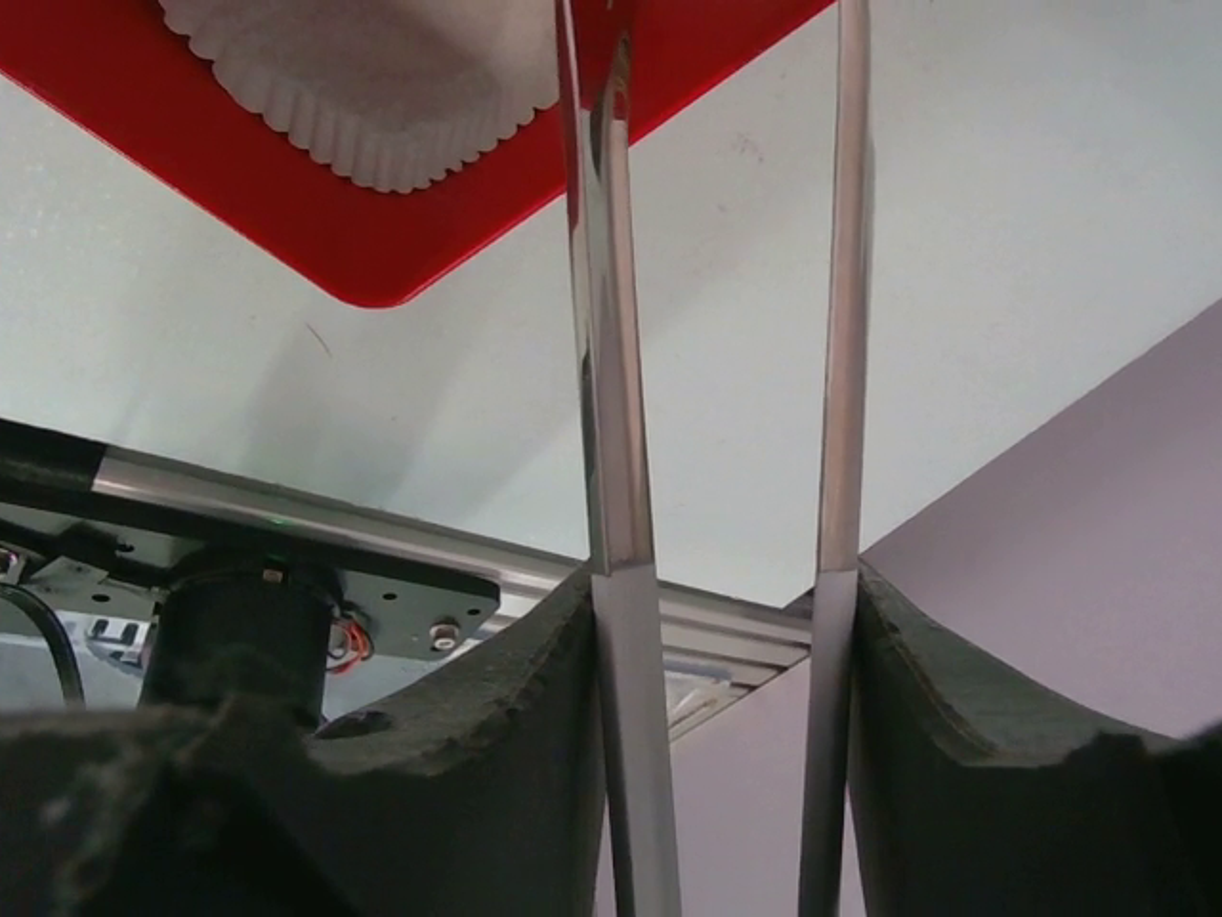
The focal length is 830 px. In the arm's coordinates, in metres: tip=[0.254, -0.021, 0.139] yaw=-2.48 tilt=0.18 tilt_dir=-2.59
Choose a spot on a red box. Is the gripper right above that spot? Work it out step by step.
Red box: pixel (86, 52)
Where the gripper would land: (637, 154)
Gap right in the image ≈ -0.097 m
Gap up in the image ≈ 0.062 m
Image right, in the arm's axes = (cos(yaw), sin(yaw)) = (cos(-2.48), sin(-2.48)) = (-0.789, -0.614)
Image up, in the arm's axes = (-sin(yaw), cos(yaw)) = (0.614, -0.789)
Move = gap right × image right + gap up × image up = -0.097 × (-0.789, -0.614) + 0.062 × (0.614, -0.789) = (0.115, 0.011) m
New position = tip + move = (0.254, -0.021) + (0.115, 0.011) = (0.369, -0.010) m
Length of the move = √(0.115² + 0.011²) = 0.116 m
Lined up (within 0.02 m)? 0.116 ≥ 0.02, so no
